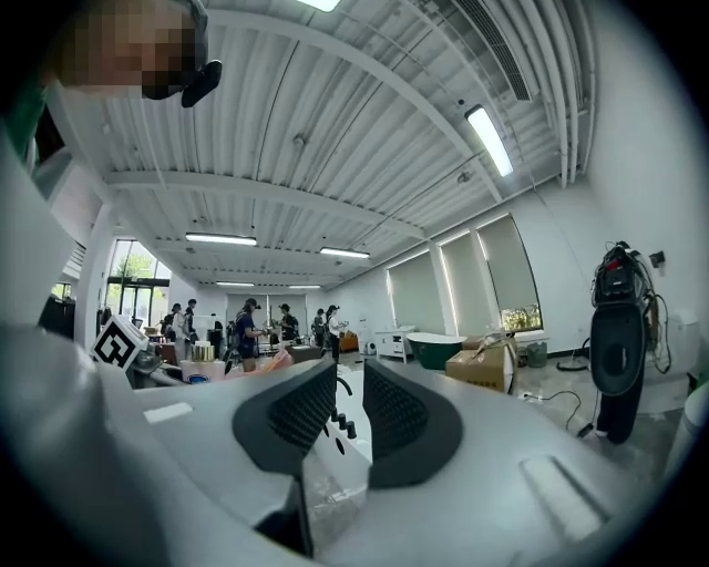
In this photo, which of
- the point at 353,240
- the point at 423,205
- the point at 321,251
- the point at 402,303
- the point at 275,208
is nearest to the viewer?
the point at 275,208

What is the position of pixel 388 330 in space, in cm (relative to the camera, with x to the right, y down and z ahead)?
(93.4, 134.4, 395.1)

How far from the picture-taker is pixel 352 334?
18.410 ft

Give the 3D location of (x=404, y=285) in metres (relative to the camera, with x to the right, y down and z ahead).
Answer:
(1.432, 0.241, 4.264)

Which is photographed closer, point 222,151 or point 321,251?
point 222,151

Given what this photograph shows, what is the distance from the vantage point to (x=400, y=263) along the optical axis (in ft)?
14.45

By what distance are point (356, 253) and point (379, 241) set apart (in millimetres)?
727

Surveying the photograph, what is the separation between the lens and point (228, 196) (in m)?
1.88

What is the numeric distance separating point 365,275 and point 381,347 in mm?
2413

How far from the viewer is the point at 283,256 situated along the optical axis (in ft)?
12.22

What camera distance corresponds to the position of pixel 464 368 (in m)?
1.59

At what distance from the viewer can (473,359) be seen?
1554 mm

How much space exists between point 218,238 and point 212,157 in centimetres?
133.3

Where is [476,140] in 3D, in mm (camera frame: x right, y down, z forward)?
(1474, -1583, 1343)

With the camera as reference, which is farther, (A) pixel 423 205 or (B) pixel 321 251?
(B) pixel 321 251

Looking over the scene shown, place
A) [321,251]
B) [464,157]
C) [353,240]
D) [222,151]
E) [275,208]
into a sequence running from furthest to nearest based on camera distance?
1. [353,240]
2. [321,251]
3. [275,208]
4. [464,157]
5. [222,151]

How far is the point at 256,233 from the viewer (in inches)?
111.85

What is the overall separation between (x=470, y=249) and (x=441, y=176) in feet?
5.58

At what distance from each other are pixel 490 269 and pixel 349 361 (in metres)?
3.89

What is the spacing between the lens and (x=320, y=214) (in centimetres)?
262.8

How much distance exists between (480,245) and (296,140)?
3.44 metres

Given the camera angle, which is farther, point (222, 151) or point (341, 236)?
point (341, 236)

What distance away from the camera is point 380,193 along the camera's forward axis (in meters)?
2.31
